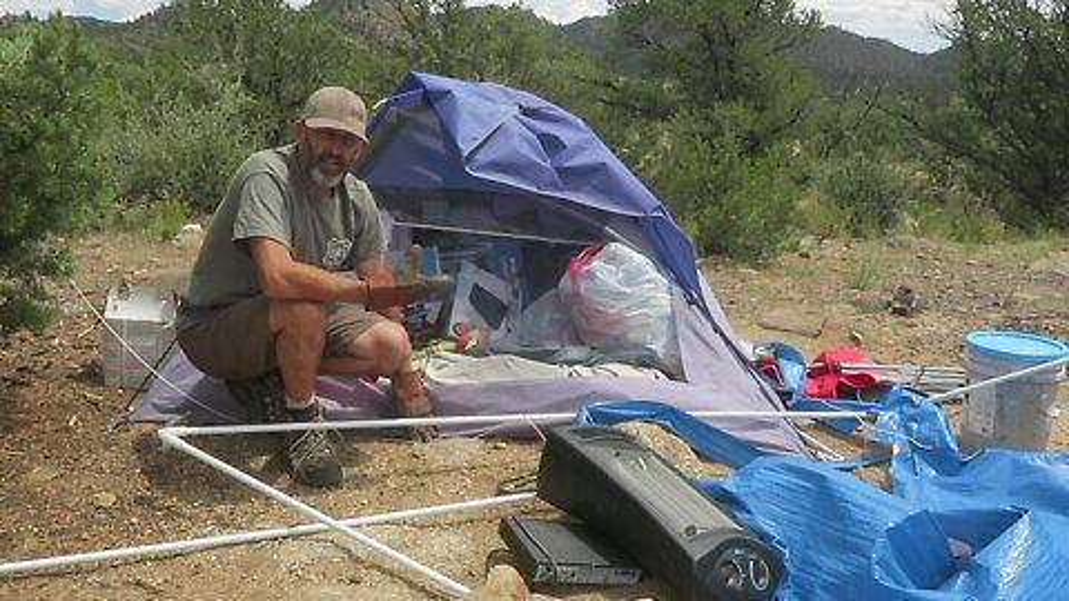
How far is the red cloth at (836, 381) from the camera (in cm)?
402.0
